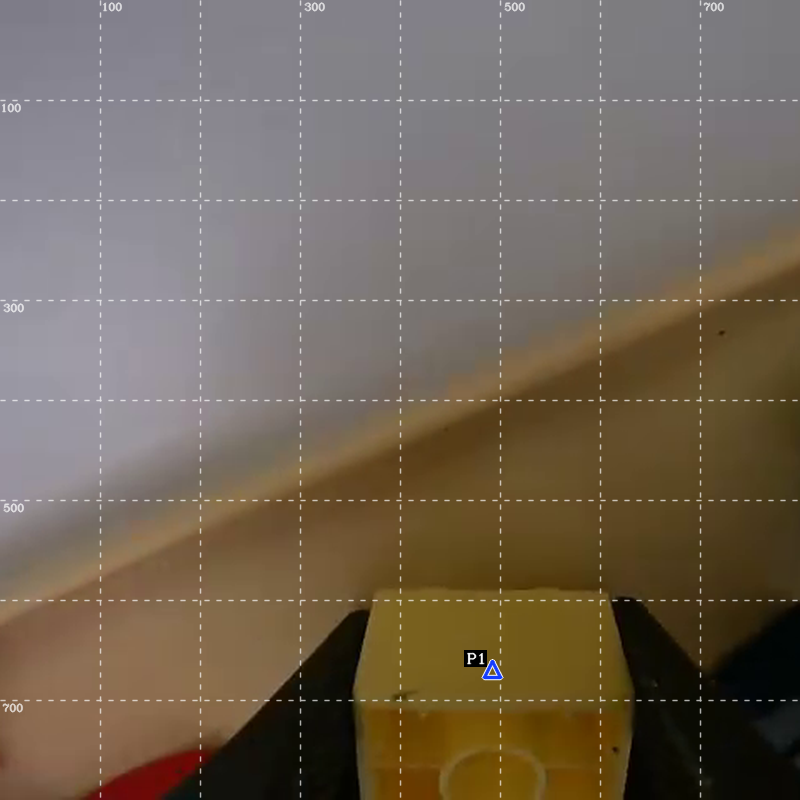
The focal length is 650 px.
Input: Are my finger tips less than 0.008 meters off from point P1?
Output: No
